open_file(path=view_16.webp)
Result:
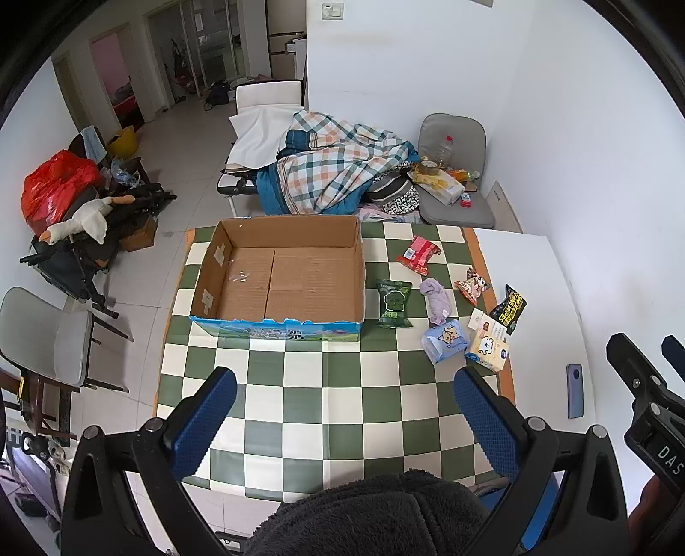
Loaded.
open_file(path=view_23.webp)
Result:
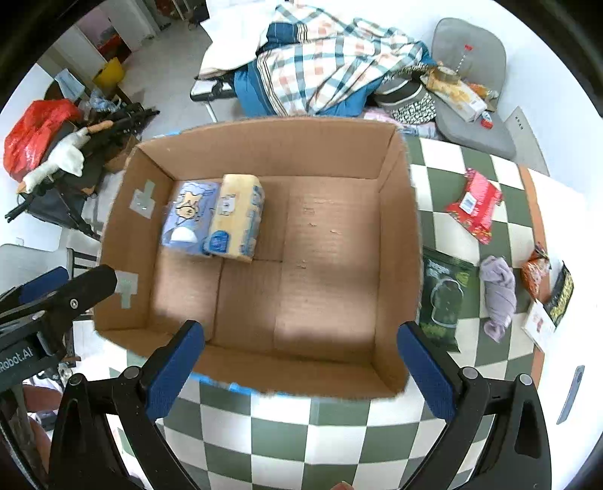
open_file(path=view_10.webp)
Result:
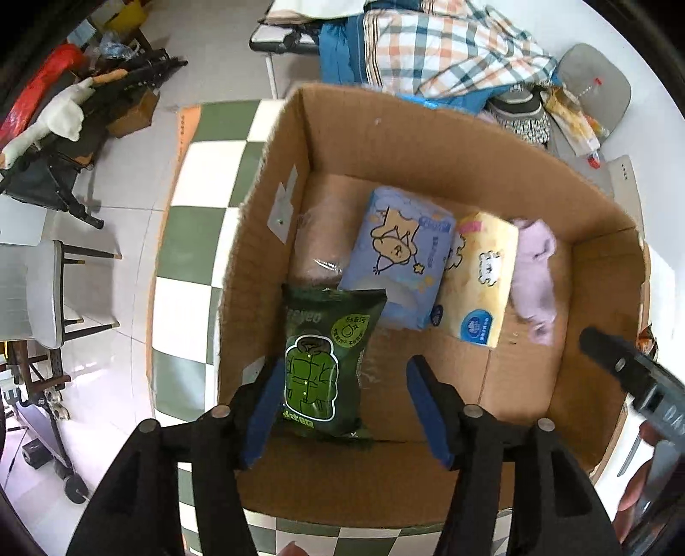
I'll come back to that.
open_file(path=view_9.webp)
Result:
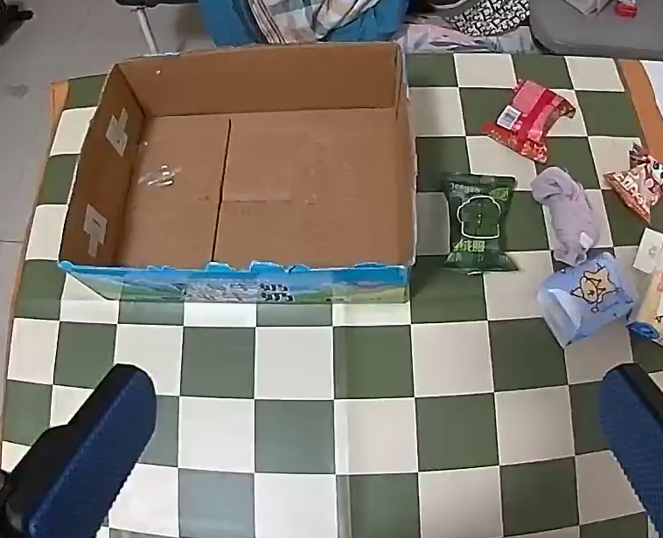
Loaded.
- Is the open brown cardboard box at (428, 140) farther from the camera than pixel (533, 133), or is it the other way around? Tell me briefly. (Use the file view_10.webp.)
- The farther one is pixel (533, 133).
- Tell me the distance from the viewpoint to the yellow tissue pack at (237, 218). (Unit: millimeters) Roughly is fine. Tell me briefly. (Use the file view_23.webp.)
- 236 mm from the camera.
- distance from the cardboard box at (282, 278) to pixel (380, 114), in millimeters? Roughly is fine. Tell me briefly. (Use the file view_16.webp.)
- They're about 1013 mm apart.
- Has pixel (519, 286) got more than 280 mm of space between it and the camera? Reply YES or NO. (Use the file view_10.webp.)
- NO
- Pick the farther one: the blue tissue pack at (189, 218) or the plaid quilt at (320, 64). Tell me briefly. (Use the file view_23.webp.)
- The plaid quilt lies farther out.
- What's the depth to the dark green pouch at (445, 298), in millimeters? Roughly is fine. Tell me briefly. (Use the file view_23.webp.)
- Depth: 221 mm.
